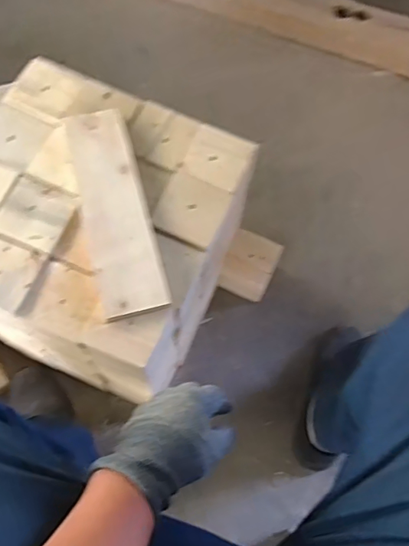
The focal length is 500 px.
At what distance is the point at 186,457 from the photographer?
42.8cm

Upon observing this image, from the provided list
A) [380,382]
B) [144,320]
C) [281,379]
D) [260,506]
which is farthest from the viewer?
[281,379]

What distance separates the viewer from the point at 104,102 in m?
0.76

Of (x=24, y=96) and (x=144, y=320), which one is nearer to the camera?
(x=144, y=320)

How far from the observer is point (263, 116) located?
1.08 m

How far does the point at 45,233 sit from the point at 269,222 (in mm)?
555

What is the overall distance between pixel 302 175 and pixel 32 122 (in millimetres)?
573

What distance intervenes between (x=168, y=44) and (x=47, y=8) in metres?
0.32

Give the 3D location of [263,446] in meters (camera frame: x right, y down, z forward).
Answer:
(0.104, 0.310, 0.847)

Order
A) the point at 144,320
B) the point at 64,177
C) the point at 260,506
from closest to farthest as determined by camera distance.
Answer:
the point at 144,320 → the point at 64,177 → the point at 260,506

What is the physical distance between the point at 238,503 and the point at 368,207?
0.67 meters

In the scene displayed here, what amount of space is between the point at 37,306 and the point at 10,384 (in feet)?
0.92

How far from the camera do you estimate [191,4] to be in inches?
46.60

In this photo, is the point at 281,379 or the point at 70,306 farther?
the point at 281,379

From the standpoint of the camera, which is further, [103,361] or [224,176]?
[224,176]

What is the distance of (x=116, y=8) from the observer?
1.22m

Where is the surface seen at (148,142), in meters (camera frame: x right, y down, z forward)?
(-0.078, -0.177, 0.734)

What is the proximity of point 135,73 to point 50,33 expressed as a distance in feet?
0.83

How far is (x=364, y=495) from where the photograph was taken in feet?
1.44

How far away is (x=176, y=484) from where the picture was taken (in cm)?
41.7

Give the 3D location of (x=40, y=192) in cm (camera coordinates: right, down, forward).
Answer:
(-21.8, -10.1, 69.1)

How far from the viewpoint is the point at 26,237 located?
66.3cm

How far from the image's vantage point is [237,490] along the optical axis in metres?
0.81
